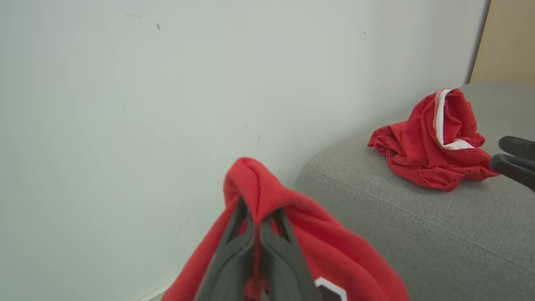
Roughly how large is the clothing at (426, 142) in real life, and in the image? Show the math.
Physical size ≈ 14.0 cm
Opposite edges: (413, 109), (446, 190)
Size in the image = √((446 - 413)² + (190 - 109)²) = 87 px
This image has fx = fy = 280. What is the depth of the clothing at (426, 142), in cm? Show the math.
Depth = focal length × physical size / size in the image = 280 × 14.0 / 87 = 45.1 cm
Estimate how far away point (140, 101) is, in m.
0.453
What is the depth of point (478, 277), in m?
0.364
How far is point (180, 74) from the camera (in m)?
0.477
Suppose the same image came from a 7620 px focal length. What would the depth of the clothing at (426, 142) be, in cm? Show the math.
Depth = focal length × physical size / size in the image = 7620 × 14.0 / 87 = 1226.2 cm
